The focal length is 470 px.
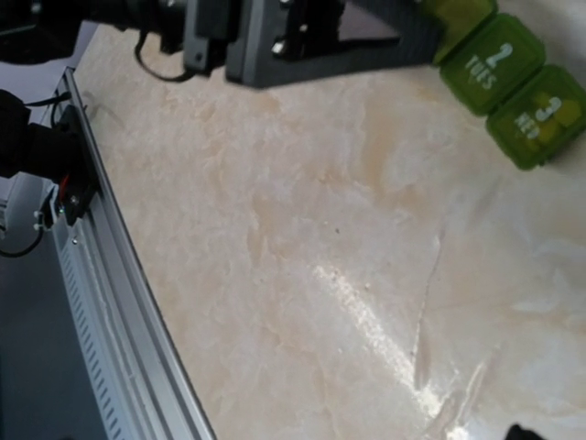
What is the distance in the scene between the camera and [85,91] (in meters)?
0.60

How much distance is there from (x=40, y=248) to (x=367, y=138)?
1.674 feet

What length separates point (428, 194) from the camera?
23.1 cm

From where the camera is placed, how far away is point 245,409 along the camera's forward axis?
11.20 inches

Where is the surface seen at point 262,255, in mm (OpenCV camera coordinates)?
(-17, 23, 302)

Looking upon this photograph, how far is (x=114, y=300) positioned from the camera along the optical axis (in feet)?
1.38

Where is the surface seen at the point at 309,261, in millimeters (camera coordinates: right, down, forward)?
(12, 24, 275)

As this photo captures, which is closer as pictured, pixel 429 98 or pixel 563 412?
pixel 563 412

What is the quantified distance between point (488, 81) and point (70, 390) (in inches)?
18.79

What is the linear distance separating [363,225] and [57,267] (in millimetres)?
434

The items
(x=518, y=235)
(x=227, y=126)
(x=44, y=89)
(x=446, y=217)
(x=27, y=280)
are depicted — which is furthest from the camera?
(x=44, y=89)

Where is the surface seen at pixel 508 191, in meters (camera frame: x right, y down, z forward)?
(0.101, -0.013, 0.203)

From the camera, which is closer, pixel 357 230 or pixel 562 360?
pixel 562 360

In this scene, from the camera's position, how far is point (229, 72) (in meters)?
0.20

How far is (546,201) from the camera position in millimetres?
190

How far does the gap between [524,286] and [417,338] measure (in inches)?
2.25

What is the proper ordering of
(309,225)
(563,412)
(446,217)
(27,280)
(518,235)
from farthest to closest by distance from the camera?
(27,280)
(309,225)
(446,217)
(518,235)
(563,412)

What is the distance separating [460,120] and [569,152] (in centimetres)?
5.8

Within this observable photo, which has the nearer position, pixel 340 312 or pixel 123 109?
pixel 340 312

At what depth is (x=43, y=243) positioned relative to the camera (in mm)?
586

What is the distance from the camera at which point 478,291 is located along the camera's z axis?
204 mm

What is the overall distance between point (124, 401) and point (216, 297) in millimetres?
146

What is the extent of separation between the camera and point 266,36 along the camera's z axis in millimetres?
180
